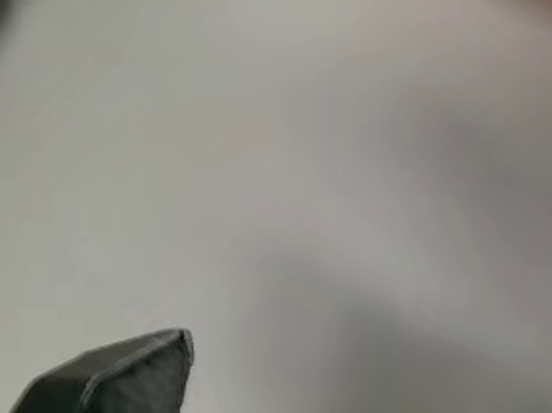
Compute the depth of pixel 392,341 in camera coordinates.
1) 8.7 cm 2) 15.6 cm 3) 28.0 cm
2)
Determine whether pixel 412,347 is positioned farther from the camera than pixel 63,380.
1) No 2) Yes
2)
Pixel 108,410 or pixel 320,276, farther from camera?
1) pixel 320,276 2) pixel 108,410
1)
need distance pixel 392,341 to pixel 10,53
1) 12.5 cm 2) 7.6 cm
1)
the camera and pixel 453,347 more than 7.5 cm apart?
1) No 2) Yes
2)
